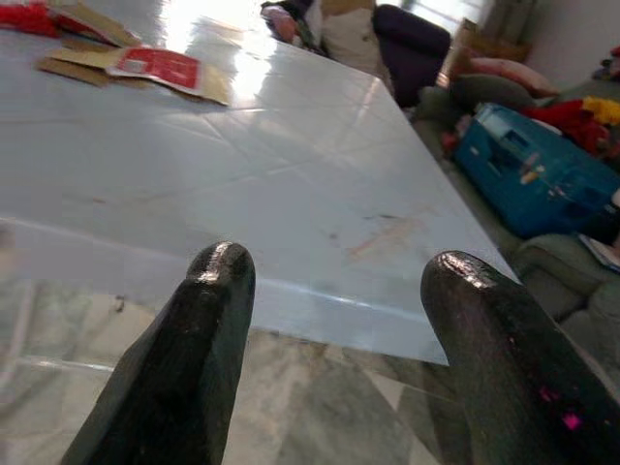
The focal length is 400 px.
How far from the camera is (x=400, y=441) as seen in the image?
39.15 inches

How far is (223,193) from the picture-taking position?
0.283 metres

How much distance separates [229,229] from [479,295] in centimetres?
19.7

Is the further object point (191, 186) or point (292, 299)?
point (191, 186)

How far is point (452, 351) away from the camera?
0.086 metres

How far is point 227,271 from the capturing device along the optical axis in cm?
8.6

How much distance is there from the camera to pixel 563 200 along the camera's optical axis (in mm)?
1049

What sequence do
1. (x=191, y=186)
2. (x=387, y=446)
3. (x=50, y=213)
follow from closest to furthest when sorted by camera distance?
(x=50, y=213)
(x=191, y=186)
(x=387, y=446)

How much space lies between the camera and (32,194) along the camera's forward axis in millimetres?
222

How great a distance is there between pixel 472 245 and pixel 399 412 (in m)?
0.859

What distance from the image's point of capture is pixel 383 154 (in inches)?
17.95

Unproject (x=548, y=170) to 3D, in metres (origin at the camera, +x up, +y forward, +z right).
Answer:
(0.173, 1.094, 0.653)

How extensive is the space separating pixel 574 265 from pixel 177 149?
3.077 feet

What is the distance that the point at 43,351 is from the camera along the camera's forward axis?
858 mm

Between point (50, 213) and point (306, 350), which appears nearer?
point (50, 213)

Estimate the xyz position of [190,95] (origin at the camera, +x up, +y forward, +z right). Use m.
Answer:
(0.138, 0.393, -0.124)

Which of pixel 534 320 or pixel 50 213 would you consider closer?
pixel 534 320

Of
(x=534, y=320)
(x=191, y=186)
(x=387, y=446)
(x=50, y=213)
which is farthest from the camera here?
(x=387, y=446)

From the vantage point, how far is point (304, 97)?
1.752ft

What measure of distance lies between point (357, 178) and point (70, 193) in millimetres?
238

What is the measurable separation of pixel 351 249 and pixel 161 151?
0.531ft

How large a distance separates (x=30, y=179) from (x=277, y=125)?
0.239 metres

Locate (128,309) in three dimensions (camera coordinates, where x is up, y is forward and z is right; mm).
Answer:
(-194, 995, -472)
